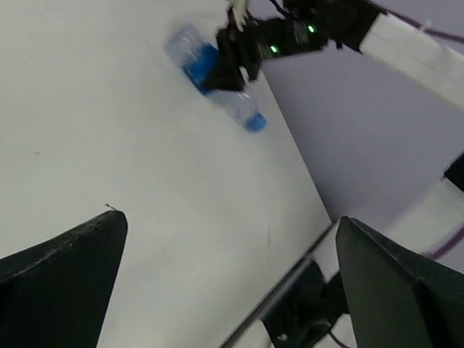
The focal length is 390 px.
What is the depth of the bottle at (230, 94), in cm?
69.0
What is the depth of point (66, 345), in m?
0.104
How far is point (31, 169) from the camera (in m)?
0.410
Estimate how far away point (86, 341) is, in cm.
11.6
